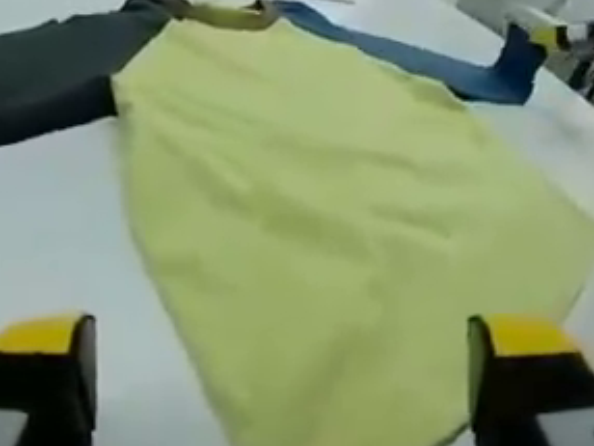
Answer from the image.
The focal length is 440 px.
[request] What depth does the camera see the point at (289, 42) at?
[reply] Somewhere near 0.397 meters.
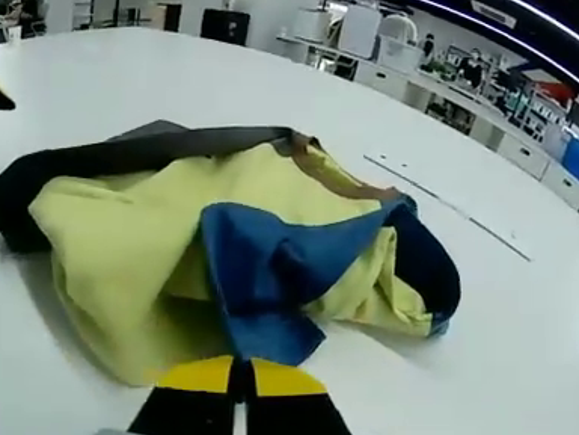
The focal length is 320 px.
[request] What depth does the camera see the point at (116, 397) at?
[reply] Somewhere near 0.117 meters.
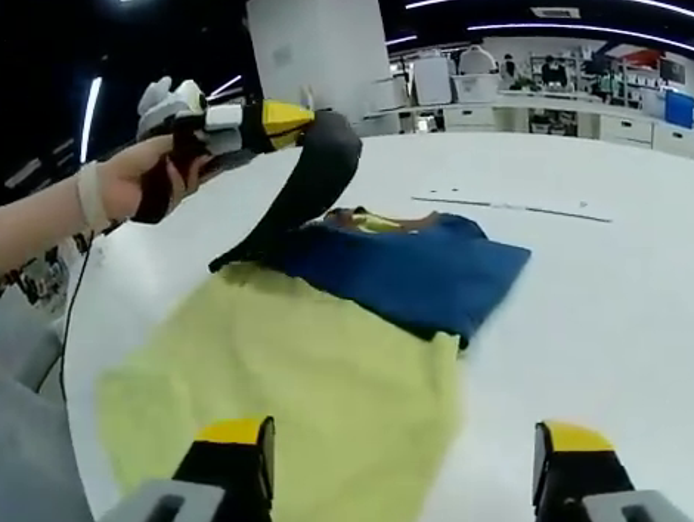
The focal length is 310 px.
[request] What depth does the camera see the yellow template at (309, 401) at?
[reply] Somewhere near 0.193 meters.
